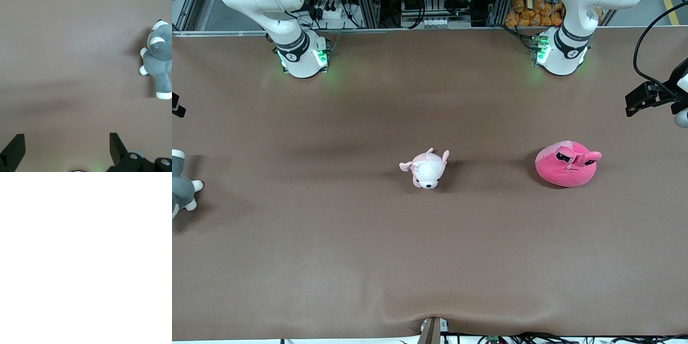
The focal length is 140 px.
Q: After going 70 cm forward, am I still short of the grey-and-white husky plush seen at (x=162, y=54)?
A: no
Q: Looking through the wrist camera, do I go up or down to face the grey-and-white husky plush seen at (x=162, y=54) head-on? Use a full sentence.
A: In this camera frame, the fingers aim at the grey-and-white husky plush seen at (x=162, y=54) once they move up.
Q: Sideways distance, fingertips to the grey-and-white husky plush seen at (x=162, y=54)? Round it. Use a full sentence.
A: Compared with the fingertips, the grey-and-white husky plush seen at (x=162, y=54) sits off to the side by 29 cm to the right.
